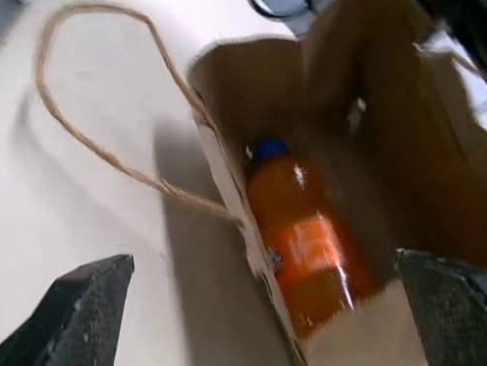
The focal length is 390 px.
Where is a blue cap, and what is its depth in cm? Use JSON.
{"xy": [268, 147], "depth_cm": 29.8}
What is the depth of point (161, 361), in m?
0.173
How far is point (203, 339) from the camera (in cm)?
19.4
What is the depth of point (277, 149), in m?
0.296
